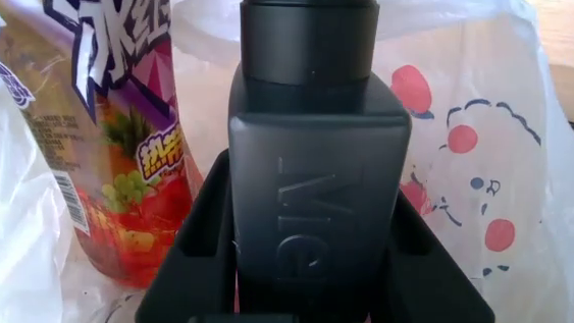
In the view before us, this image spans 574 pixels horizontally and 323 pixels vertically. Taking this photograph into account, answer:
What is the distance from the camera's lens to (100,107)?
0.322 feet

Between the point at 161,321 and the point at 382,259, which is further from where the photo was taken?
the point at 382,259

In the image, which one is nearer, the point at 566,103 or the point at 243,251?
the point at 243,251

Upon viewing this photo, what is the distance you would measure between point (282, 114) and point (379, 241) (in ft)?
0.121

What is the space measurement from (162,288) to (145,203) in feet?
0.212

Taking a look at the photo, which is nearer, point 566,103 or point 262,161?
point 262,161

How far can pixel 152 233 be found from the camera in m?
0.133

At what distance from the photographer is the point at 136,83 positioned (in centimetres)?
10.3

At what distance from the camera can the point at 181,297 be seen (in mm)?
67

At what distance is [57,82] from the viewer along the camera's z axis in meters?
0.090

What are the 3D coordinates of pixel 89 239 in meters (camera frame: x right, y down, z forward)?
(-0.081, 0.032, 0.131)

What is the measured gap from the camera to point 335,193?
6.8 centimetres

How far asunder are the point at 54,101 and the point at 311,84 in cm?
7.6

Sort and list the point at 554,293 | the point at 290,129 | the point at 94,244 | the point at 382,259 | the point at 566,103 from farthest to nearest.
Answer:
1. the point at 566,103
2. the point at 554,293
3. the point at 94,244
4. the point at 382,259
5. the point at 290,129

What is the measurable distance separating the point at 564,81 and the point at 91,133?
1.327 feet

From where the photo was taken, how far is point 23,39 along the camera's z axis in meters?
0.081

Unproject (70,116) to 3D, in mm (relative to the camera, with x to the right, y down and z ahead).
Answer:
(-65, -14, 97)

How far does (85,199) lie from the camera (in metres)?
0.118

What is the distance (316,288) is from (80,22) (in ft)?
0.296

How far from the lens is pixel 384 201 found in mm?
70

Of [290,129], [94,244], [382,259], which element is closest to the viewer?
[290,129]

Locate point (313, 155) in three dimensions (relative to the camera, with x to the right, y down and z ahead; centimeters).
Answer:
(0.5, -0.1, 6.4)
